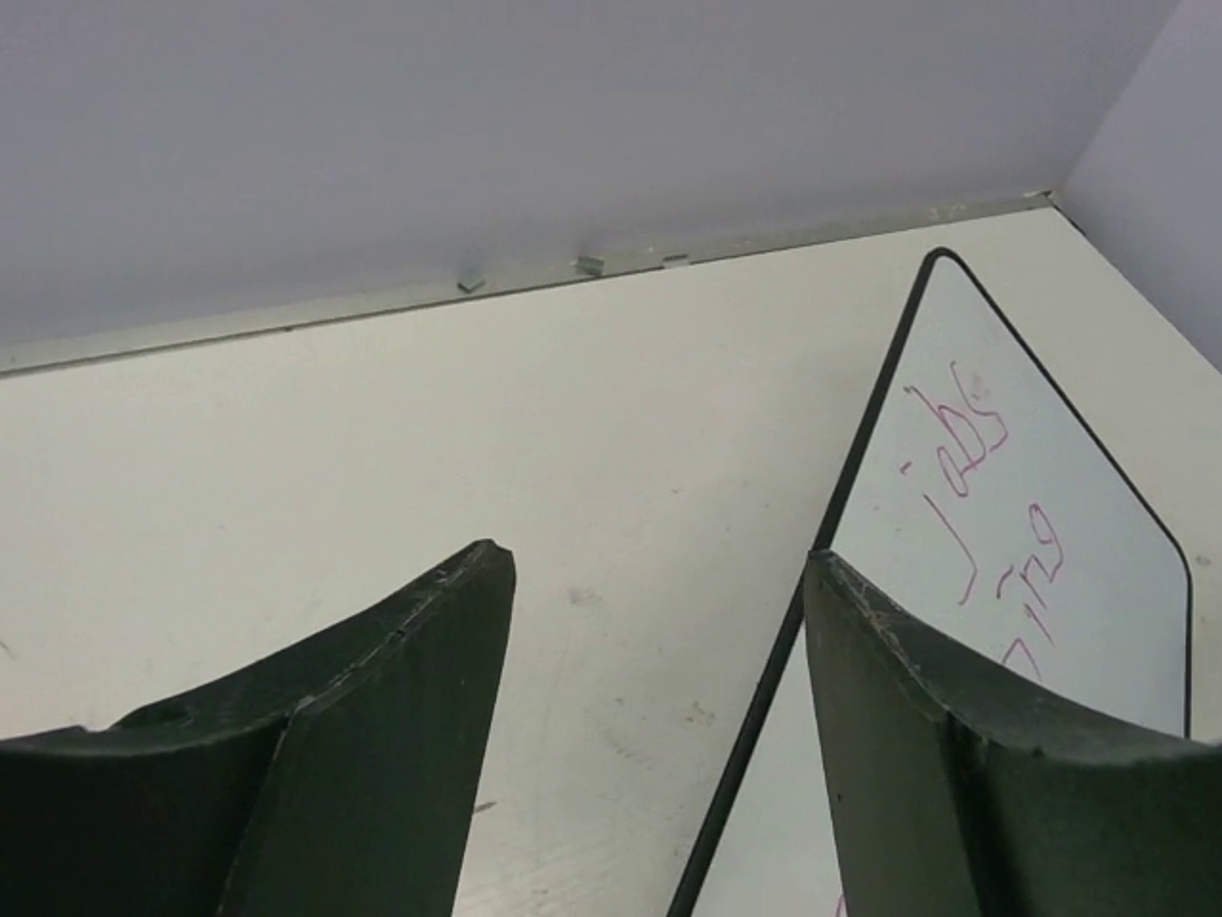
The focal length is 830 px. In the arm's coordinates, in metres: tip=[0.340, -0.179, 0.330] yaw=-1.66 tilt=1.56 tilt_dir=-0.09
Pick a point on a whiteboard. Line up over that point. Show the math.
Whiteboard: at (991, 520)
Where the gripper would land: (541, 910)
Gap right in the picture ~ 0.194 m
Gap up in the picture ~ 0.159 m
Picture right, in the arm's axes = (cos(yaw), sin(yaw)) = (cos(-1.66), sin(-1.66)) = (-0.089, -0.996)
Picture up, in the arm's axes = (-sin(yaw), cos(yaw)) = (0.996, -0.089)
Move = gap right * picture right + gap up * picture up = 0.194 * (-0.089, -0.996) + 0.159 * (0.996, -0.089) = (0.141, -0.207) m
Target = tip + move = (0.340, -0.179) + (0.141, -0.207) = (0.481, -0.386) m
Distance to move = sqrt(0.141**2 + (-0.207)**2) = 0.250 m
Lined up already (within 0.02 m)? 0.250 >= 0.02, so no
